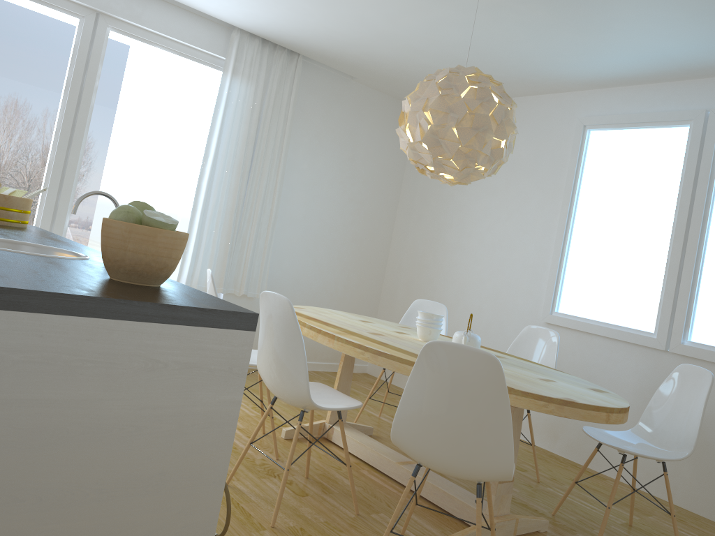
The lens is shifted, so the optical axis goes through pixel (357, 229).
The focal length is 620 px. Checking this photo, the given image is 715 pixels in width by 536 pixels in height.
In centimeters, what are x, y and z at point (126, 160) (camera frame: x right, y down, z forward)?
(-172, -51, 460)

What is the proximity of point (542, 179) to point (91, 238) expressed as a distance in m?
3.46

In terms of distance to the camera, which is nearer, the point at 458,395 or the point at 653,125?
the point at 458,395

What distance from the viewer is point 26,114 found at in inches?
164

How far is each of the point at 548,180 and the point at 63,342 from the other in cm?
431

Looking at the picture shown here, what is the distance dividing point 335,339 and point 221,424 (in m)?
1.63

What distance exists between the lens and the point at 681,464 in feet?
12.4

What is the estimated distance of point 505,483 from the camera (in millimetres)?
2780

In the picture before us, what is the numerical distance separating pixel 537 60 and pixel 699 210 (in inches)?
57.4

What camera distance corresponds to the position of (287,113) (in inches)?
207

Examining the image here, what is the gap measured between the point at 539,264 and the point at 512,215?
50cm

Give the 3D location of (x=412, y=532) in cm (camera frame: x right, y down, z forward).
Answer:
(23, 130, 264)

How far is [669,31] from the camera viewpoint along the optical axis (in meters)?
3.50

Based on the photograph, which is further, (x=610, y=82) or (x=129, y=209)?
(x=610, y=82)

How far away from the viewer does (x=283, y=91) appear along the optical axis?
522 centimetres

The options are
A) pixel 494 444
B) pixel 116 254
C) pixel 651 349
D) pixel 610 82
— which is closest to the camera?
pixel 116 254

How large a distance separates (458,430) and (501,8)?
2.57 metres

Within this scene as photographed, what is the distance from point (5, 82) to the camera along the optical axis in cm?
408

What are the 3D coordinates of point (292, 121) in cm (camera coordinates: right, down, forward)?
(-55, -92, 527)

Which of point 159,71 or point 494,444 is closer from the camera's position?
point 494,444

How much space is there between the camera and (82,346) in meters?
1.14

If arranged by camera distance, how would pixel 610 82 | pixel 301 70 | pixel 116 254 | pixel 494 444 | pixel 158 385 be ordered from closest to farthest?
pixel 158 385
pixel 116 254
pixel 494 444
pixel 610 82
pixel 301 70

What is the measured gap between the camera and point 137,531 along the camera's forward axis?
48.7 inches
